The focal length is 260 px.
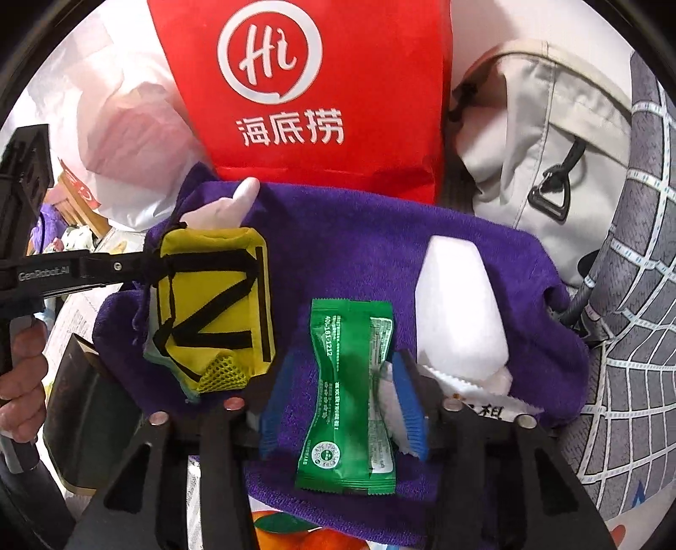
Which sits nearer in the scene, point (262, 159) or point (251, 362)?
point (251, 362)

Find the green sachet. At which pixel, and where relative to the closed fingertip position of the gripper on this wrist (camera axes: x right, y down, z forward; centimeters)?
(350, 393), offset (0.3, 2.3, 1.0)

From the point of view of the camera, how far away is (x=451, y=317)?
0.351 ft

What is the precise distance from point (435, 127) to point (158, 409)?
0.253 m

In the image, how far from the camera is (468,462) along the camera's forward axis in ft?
0.165

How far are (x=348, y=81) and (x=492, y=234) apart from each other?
14.3cm

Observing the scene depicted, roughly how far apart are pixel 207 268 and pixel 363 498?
0.527 feet

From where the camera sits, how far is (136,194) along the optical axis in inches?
8.29

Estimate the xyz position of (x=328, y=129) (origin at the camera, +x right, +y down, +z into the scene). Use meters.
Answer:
(-0.010, -0.112, 0.160)

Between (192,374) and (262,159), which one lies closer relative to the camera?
(192,374)

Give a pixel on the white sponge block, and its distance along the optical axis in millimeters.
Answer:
(460, 309), 108 millimeters

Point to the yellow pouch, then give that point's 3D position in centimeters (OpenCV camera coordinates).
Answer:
(216, 305), at (-7.6, 1.0, 14.3)

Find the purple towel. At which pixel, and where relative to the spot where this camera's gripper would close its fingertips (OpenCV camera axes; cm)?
(359, 236), offset (1.1, -7.7, 7.5)

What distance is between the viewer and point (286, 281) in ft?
0.645

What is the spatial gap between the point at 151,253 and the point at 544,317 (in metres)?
0.233

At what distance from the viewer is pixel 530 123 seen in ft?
0.378

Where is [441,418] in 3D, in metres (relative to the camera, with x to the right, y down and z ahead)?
(0.031, 0.041, 0.071)

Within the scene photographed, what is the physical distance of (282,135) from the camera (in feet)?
0.573

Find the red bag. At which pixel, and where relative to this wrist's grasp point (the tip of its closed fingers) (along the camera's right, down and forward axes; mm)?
(312,84), offset (-22, -170, 3)

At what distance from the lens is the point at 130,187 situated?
0.199 m

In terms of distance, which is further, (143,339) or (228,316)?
(143,339)

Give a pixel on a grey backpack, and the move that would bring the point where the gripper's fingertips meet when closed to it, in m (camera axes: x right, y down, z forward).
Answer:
(528, 140), offset (0.127, -0.139, -0.004)

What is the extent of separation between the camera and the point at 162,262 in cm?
12.7
